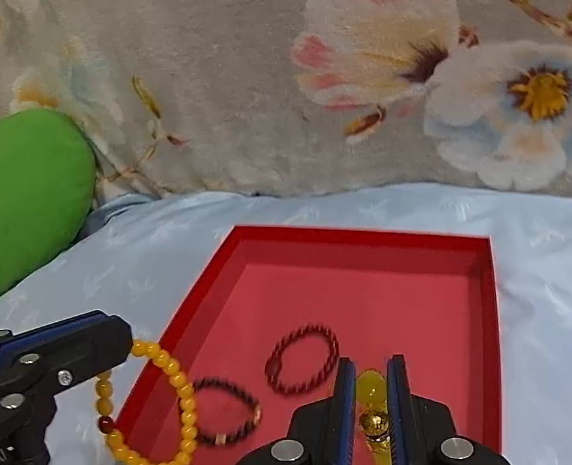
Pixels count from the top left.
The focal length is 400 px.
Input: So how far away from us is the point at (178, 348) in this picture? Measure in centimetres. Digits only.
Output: 30.9
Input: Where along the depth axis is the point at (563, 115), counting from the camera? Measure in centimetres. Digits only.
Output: 34.1
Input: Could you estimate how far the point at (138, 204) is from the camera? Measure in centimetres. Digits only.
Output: 58.9
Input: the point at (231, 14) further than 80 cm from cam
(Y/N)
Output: N.
